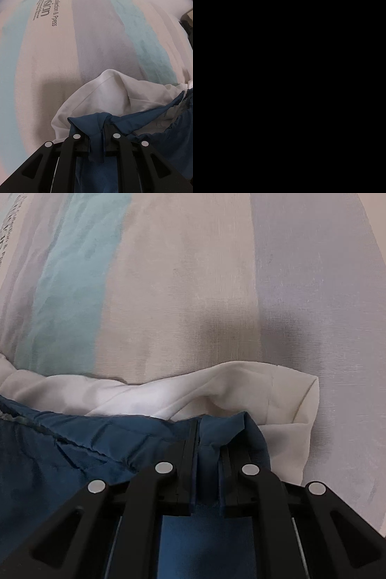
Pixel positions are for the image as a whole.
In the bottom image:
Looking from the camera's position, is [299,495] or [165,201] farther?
[165,201]

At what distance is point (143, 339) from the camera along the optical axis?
0.16 metres

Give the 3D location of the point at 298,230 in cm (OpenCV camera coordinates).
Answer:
(8.8, -13.2, 13.1)

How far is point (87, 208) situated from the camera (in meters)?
0.19

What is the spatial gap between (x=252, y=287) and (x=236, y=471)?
4.97 inches

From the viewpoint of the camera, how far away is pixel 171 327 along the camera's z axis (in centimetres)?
15.5

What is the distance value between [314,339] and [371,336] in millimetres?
51

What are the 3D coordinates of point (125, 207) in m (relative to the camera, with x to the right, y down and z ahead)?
(-0.082, -0.196, 0.170)

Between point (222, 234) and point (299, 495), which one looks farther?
point (222, 234)

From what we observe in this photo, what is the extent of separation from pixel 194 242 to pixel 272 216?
75 mm

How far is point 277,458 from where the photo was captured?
109mm

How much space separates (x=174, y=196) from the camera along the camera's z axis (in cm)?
15.7

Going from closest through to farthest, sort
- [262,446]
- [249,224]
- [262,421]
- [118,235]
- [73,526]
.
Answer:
[73,526] < [262,446] < [262,421] < [249,224] < [118,235]

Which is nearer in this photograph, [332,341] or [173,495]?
[173,495]

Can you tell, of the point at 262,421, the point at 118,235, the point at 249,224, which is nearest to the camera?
the point at 262,421

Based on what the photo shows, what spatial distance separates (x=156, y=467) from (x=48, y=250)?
31.4cm

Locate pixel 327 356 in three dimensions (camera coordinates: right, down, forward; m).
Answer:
(0.093, -0.020, 0.128)

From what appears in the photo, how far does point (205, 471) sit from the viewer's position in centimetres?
8.7

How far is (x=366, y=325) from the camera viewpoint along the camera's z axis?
119 millimetres

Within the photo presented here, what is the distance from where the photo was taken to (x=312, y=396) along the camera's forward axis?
0.358 feet

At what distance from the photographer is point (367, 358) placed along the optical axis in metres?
0.12

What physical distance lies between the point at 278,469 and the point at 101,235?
264mm

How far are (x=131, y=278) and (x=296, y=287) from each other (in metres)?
0.14
